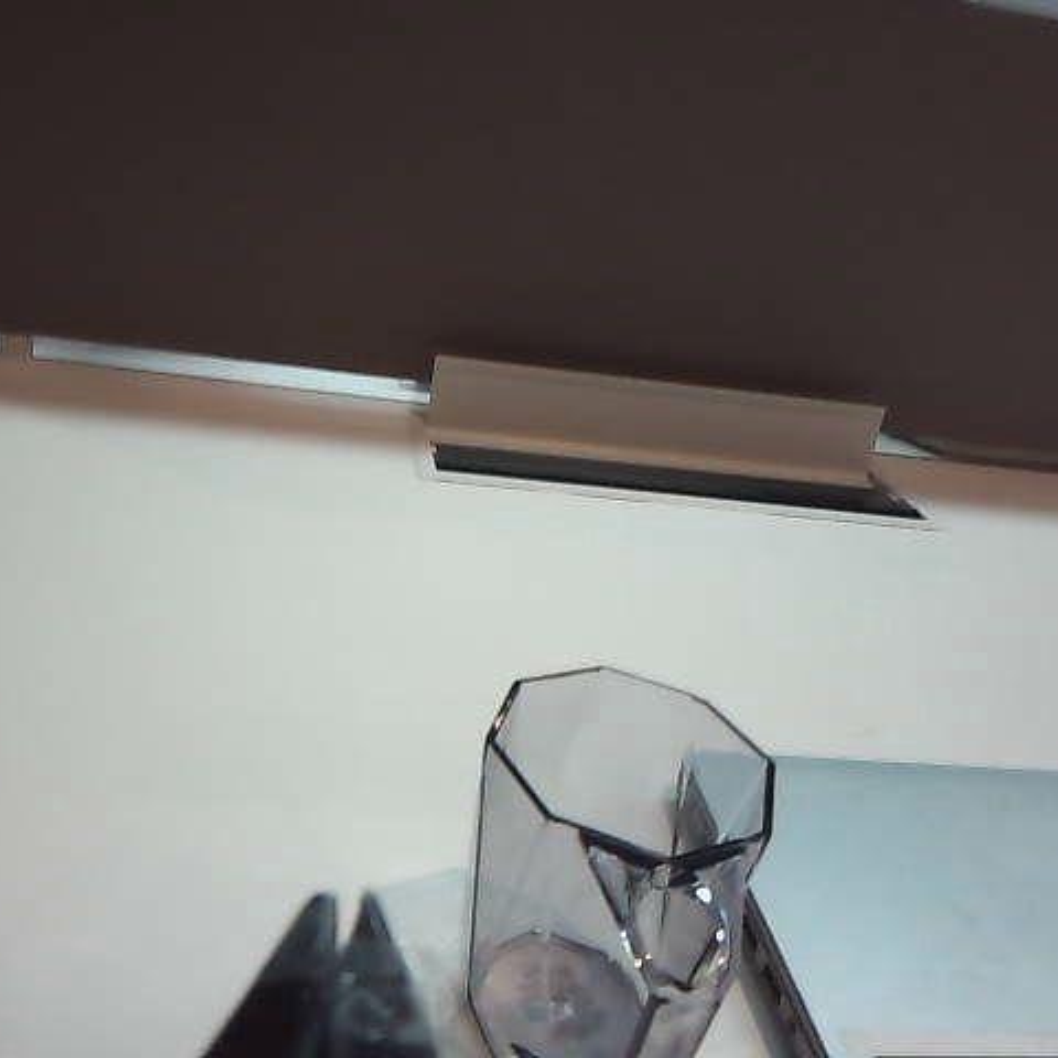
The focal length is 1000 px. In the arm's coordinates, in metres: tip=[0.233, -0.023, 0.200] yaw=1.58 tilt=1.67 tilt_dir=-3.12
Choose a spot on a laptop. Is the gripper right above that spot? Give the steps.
Laptop: at (955, 902)
Where the gripper would land: below the picture
Offset right in the picture ≈ 0.215 m
Offset up in the picture ≈ 0.209 m
Picture right, in the arm's axes = (cos(yaw), sin(yaw)) = (cos(1.58), sin(1.58)) = (-0.009, 1.000)
Picture up, in the arm's axes = (-sin(yaw), cos(yaw)) = (-1.000, -0.009)
Move = offset right × picture right + offset up × picture up = 0.215 × (-0.009, 1.000) + 0.209 × (-1.000, -0.009) = (-0.211, 0.213) m
Target = tip + move = (0.233, -0.023) + (-0.211, 0.213) = (0.022, 0.190) m
Length of the move = √((-0.211)² + 0.213²) = 0.300 m
Lined up (within 0.02 m)? 0.300 ≥ 0.02, so no
